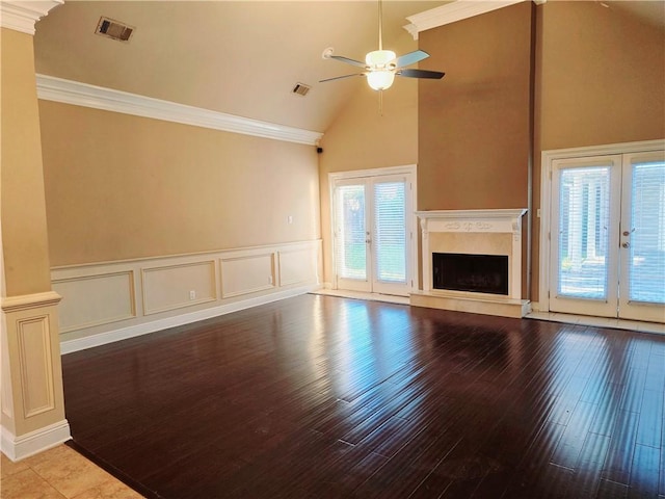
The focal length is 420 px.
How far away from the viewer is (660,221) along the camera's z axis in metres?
4.87

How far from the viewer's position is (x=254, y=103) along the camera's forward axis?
632cm

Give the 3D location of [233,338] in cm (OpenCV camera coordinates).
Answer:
(-121, 108, 511)

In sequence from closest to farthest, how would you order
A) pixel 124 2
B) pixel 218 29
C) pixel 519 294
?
pixel 124 2, pixel 218 29, pixel 519 294

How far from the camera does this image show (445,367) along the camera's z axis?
13.0ft

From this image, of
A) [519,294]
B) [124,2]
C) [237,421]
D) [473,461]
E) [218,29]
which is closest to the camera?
[473,461]

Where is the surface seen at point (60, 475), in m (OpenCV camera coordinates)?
(-1.60, 1.33, 2.46)

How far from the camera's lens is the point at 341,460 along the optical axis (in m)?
2.53

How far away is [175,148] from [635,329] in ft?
20.2

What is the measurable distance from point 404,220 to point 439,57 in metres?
2.50

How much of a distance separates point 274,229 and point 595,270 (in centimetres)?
479

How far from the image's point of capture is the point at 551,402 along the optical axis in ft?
10.5

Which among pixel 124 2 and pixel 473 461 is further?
pixel 124 2

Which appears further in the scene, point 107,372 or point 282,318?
point 282,318

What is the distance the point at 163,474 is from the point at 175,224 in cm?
383

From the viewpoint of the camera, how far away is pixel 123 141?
200 inches

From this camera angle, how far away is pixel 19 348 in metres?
2.64

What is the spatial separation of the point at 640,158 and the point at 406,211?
10.3ft

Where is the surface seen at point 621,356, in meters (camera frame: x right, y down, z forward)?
(2.84, 1.05, 4.11)

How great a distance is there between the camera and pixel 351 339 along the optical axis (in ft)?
16.1

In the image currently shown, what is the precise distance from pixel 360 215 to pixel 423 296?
1.93 metres

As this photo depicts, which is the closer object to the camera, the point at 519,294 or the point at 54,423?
the point at 54,423

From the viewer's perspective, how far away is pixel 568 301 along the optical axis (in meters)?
5.62
